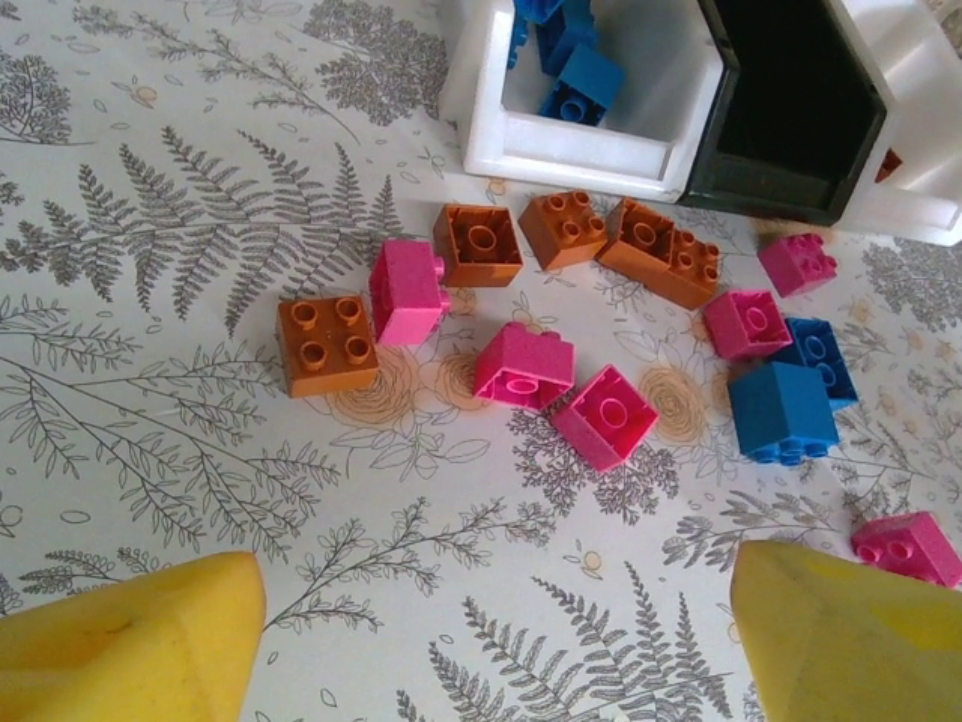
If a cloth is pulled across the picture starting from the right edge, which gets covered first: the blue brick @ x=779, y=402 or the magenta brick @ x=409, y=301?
the blue brick
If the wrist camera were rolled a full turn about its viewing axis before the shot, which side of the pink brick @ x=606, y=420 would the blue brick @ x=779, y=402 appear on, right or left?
right
